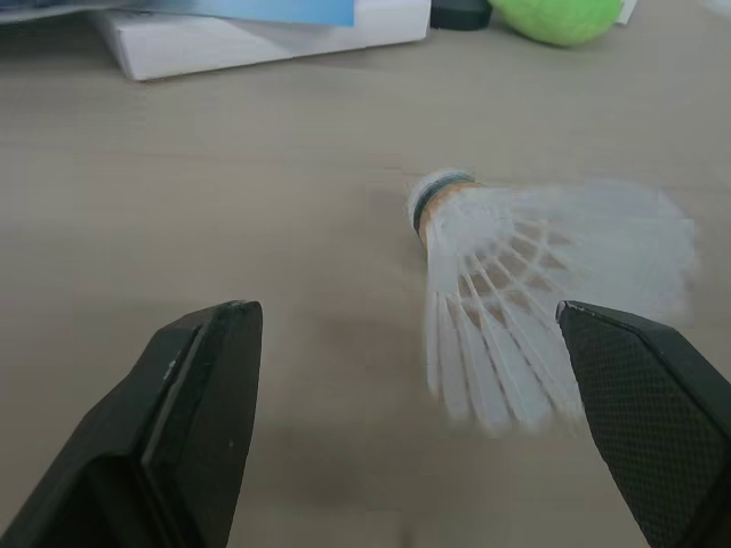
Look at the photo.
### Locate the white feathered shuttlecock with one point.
(x=507, y=303)

